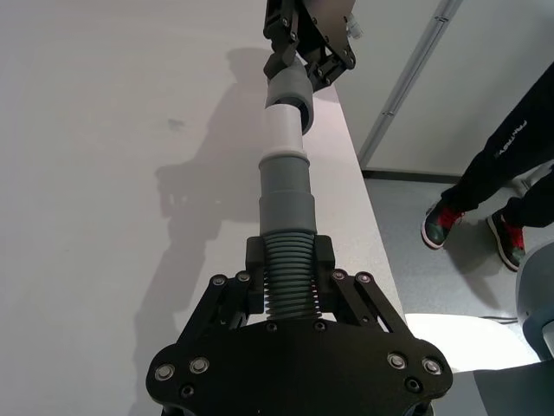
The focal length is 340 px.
How far is the spot at [523, 114] from me, looking through this camera?
a: 942 mm
b: 631 mm
a
Estimate how far from the lens the spot at [411, 115] is.
a: 736 mm
b: 2742 mm
c: 1141 mm
d: 1769 mm
c
What depth does the camera see the spot at [339, 29] at?
a: 390 mm
b: 580 mm
c: 262 mm
d: 863 mm
c
How far off is the spot at [193, 347] from whoever took this picture?
a: 71 mm
b: 183 mm
c: 114 mm
c
whether the spot at [132, 125] is farther from the viewer than the spot at [505, 324]
a: Yes
b: No
b
Need depth of the spot at [512, 103] from the camera.
a: 2288 mm
b: 4504 mm
c: 1162 mm
d: 8865 mm
c
